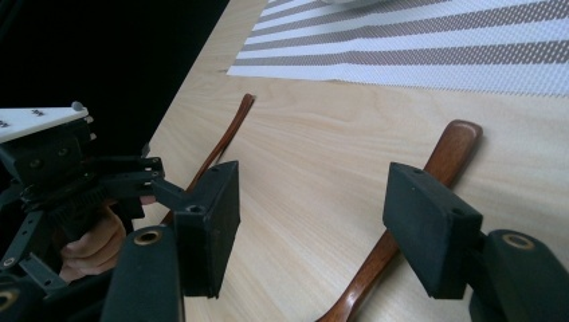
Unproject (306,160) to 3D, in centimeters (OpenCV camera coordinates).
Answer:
(1.6, 0.0, 21.0)

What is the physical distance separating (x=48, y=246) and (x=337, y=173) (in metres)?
0.206

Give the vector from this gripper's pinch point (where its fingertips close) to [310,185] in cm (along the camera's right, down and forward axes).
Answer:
(0.9, 1.0, 8.4)

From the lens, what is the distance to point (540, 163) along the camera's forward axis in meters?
0.112

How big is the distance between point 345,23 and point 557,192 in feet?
0.647

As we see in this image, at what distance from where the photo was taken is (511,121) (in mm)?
124

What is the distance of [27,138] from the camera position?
8.26 inches

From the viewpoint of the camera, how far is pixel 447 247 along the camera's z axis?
2.74 inches

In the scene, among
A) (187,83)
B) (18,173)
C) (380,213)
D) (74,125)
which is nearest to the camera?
(380,213)

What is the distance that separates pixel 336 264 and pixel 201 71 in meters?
0.438

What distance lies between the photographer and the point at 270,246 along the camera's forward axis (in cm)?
20.1

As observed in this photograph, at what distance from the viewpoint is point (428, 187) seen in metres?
0.081

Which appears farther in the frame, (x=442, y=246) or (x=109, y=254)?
(x=109, y=254)

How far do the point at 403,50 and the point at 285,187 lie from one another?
12.1 centimetres

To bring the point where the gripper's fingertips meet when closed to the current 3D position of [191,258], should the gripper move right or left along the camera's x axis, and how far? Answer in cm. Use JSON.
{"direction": "left", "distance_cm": 3.2}

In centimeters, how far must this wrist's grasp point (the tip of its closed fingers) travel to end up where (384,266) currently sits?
5.6

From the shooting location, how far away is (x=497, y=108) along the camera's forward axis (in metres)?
0.131

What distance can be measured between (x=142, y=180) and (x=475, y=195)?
0.754ft

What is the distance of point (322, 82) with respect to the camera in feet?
0.774

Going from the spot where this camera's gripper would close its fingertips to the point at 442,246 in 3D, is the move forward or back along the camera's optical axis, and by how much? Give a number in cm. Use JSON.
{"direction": "back", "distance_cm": 4.2}

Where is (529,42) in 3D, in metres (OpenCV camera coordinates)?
(0.113, -0.054, 0.133)

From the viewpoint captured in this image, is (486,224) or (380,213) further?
(380,213)

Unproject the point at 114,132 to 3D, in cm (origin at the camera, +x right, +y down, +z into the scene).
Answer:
(-32.6, -5.5, 55.8)

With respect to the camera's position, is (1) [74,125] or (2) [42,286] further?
(1) [74,125]

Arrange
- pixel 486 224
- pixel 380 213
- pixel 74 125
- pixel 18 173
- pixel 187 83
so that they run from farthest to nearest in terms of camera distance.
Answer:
pixel 187 83
pixel 74 125
pixel 18 173
pixel 380 213
pixel 486 224

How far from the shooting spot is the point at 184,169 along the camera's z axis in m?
0.371

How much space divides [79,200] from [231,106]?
7.13 inches
